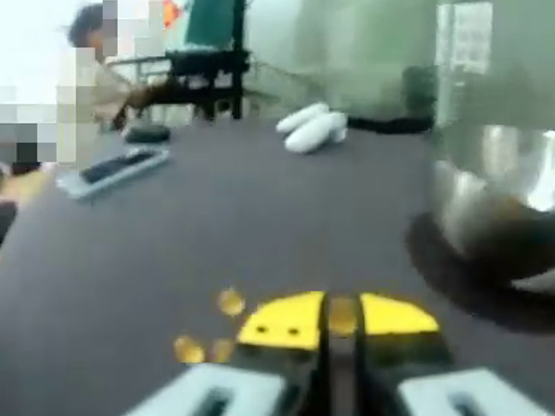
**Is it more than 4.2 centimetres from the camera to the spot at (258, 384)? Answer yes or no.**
Yes

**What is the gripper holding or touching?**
A small amber piece

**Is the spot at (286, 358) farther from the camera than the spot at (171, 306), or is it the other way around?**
The spot at (171, 306)

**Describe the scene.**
A gripper with yellow and black fingertips is over a dark grey tabletop with a few small amber pieces on it. A shiny metal bowl is on the right, and a light-framed dark device and some white objects are farther back. A person, partly pixelated, is in the background on the left.

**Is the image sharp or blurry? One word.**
Blurry

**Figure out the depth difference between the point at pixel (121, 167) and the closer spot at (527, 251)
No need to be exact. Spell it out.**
Twenty-eight centimetres

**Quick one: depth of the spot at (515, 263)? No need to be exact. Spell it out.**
Thirteen centimetres

